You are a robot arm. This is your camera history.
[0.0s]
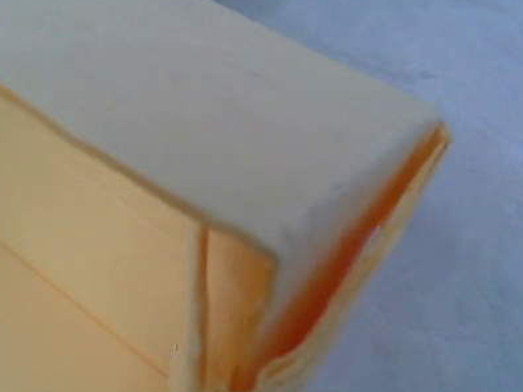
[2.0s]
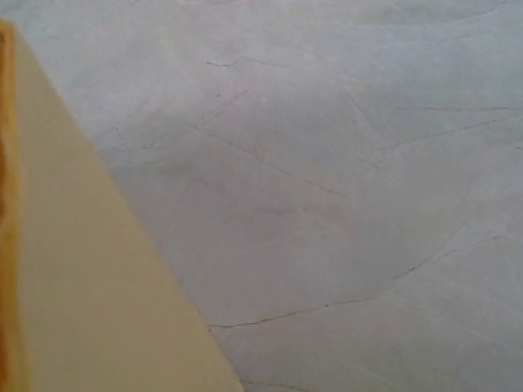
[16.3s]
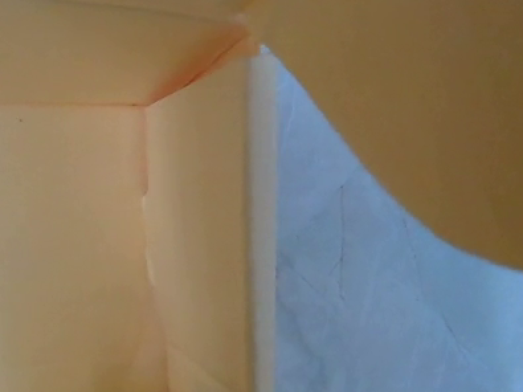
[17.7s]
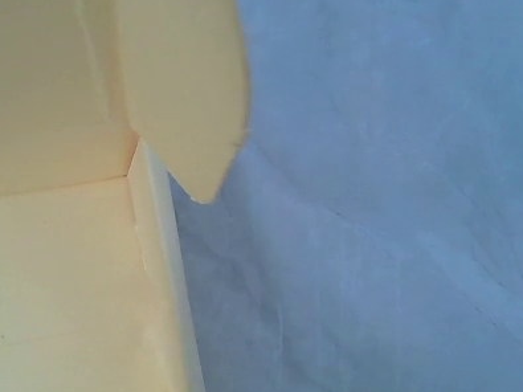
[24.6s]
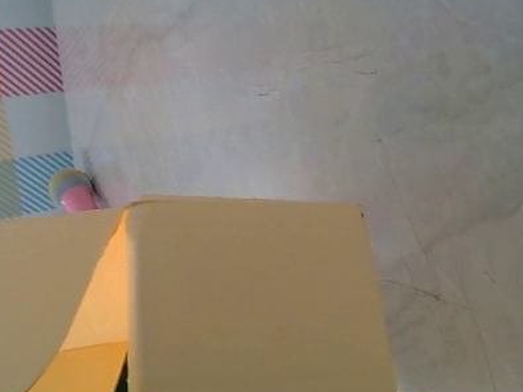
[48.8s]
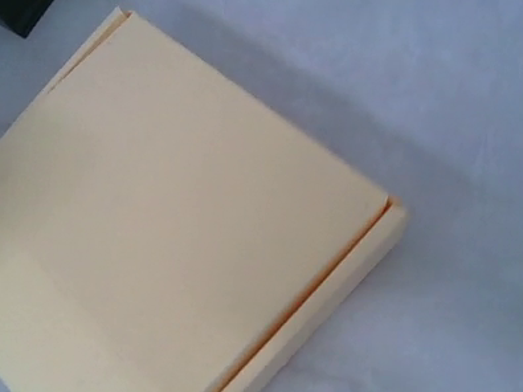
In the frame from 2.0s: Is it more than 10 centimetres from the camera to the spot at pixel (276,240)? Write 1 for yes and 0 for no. 1
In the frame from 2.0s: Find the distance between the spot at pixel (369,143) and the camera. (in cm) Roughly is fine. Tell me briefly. Around 17 centimetres.
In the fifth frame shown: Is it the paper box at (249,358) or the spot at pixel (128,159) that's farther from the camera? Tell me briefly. The spot at pixel (128,159) is the more distant one.
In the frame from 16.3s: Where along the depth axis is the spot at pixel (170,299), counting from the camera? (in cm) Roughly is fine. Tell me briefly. About 10 centimetres from the camera.
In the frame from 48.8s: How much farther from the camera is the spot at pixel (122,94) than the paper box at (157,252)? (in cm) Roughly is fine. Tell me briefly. Something like 3 centimetres.
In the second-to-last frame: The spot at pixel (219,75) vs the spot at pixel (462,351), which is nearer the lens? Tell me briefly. It looks like the spot at pixel (462,351) is nearer.
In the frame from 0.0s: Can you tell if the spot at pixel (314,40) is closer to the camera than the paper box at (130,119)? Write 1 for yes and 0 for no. 0
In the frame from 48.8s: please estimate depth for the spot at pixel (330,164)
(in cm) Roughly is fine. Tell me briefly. Roughly 19 centimetres from the viewpoint.
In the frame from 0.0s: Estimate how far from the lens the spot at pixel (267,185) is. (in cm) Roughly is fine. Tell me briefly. It's about 6 centimetres away.
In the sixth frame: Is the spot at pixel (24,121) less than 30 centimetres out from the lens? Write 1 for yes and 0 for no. 1
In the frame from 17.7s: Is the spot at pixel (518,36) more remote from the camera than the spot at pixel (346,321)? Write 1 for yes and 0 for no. 1
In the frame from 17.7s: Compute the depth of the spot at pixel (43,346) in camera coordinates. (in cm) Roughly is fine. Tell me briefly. Its depth is about 16 centimetres.
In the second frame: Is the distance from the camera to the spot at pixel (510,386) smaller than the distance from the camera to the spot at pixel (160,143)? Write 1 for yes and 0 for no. 1
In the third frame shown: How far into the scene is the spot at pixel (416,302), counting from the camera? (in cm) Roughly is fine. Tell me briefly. It's roughly 14 centimetres from the lens.
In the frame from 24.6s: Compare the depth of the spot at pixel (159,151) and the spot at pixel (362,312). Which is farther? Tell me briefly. The spot at pixel (159,151) sits farther back.
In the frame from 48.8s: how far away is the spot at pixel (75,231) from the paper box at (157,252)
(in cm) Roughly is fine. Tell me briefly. It's about 3 centimetres.
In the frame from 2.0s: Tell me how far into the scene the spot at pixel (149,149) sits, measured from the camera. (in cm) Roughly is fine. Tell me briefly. Somewhere near 18 centimetres.
